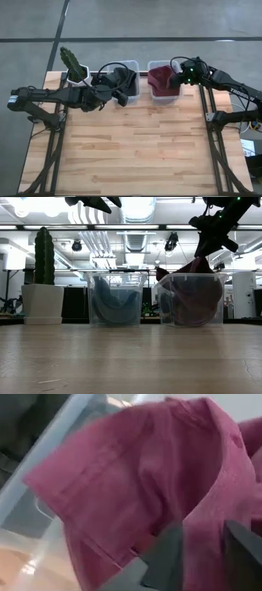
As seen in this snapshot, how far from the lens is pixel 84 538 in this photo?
7.57 inches

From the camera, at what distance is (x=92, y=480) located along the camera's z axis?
0.661ft

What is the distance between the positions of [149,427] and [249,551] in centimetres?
13.5

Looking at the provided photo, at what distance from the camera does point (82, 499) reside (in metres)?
0.199

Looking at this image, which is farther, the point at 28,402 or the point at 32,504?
the point at 28,402

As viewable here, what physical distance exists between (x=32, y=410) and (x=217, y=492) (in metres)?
0.317

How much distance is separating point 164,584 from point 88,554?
14.3cm

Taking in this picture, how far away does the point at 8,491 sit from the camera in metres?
0.256

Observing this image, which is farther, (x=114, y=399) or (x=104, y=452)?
(x=114, y=399)

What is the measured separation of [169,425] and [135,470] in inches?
1.56

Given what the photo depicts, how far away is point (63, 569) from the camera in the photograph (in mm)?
377

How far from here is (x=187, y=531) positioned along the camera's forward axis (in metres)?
0.123

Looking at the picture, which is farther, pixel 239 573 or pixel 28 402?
pixel 28 402

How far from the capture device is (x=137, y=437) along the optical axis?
0.657 ft

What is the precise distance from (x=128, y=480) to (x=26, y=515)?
13.5cm

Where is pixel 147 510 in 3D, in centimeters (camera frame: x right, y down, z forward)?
(1.3, 1.2, 19.4)

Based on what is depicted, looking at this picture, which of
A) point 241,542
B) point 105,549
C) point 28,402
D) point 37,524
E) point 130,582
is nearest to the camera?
point 130,582

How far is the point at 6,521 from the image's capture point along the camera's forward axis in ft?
0.873

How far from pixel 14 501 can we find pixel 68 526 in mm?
85

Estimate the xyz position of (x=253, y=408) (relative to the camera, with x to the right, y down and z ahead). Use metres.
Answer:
(0.110, -0.076, 0.231)

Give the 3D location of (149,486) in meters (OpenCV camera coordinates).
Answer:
(0.014, -0.004, 0.192)

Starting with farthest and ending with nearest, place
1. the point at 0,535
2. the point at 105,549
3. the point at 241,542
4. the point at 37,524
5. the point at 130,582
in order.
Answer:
the point at 37,524 > the point at 0,535 > the point at 105,549 > the point at 241,542 > the point at 130,582

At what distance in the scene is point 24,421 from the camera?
0.377 meters
